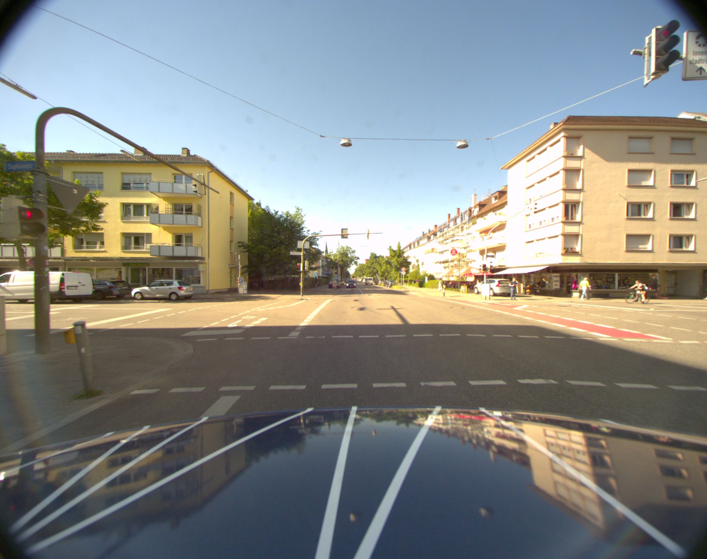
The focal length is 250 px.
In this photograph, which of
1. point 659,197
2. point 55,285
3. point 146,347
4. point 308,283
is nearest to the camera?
point 146,347

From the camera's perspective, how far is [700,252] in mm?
21437

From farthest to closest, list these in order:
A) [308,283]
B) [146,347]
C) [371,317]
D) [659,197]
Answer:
[308,283] > [659,197] > [371,317] > [146,347]

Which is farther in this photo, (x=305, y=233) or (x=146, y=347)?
(x=305, y=233)

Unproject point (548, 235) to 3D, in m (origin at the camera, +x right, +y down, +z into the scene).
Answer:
(17.72, -4.23, 22.71)

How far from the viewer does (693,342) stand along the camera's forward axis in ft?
23.3

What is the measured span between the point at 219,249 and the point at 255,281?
11210 mm

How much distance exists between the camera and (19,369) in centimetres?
446

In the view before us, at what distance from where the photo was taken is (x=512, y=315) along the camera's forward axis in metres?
11.5

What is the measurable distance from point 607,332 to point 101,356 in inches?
558

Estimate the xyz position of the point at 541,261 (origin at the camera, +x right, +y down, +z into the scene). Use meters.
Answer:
(17.67, -1.96, 23.54)

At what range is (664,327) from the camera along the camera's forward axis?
30.1ft

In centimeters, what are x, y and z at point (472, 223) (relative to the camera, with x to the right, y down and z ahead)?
(1913, -958, 4057)

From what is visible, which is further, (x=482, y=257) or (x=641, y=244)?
(x=482, y=257)

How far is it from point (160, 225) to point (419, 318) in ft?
80.1

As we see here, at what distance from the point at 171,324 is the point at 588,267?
1159 inches

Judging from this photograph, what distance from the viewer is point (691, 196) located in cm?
2131

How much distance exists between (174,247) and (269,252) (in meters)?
8.25

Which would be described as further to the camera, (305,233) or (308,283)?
(308,283)

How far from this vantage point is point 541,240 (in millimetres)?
23945

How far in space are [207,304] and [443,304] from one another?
1561cm

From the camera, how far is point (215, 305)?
50.1 ft

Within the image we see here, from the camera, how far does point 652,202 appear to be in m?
21.2
